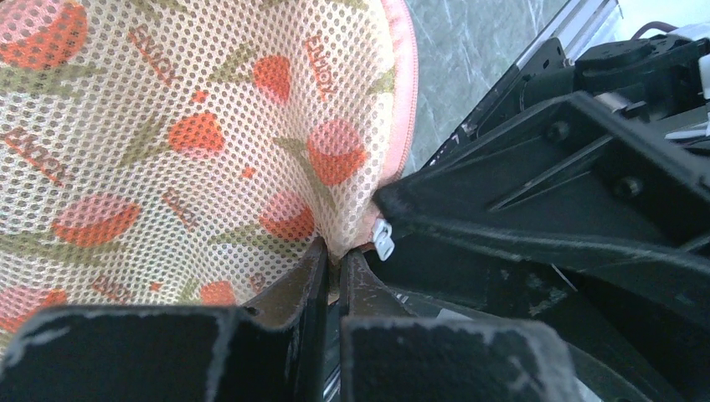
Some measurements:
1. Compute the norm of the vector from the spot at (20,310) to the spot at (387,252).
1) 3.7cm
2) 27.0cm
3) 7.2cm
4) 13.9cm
4
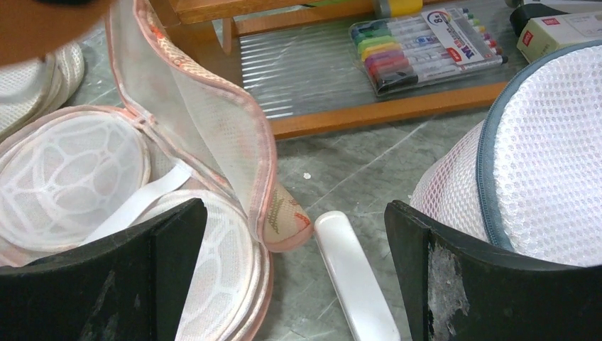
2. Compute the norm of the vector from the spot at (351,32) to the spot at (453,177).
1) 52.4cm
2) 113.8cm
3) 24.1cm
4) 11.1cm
3
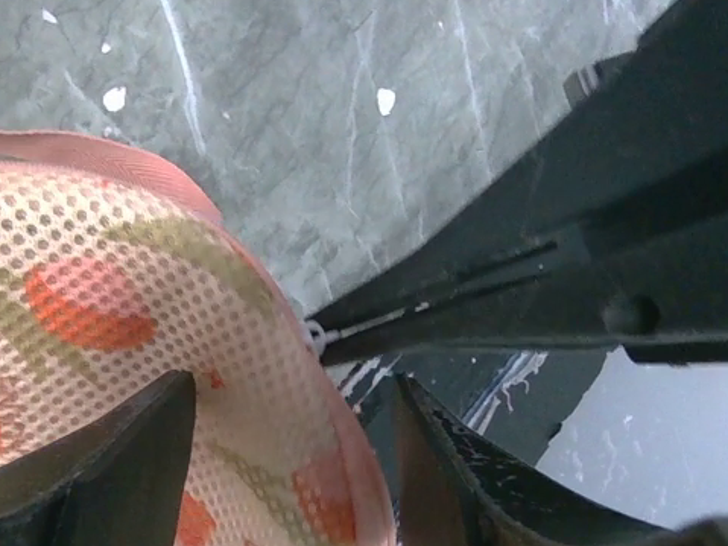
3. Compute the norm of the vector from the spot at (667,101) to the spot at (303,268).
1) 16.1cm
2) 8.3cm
1
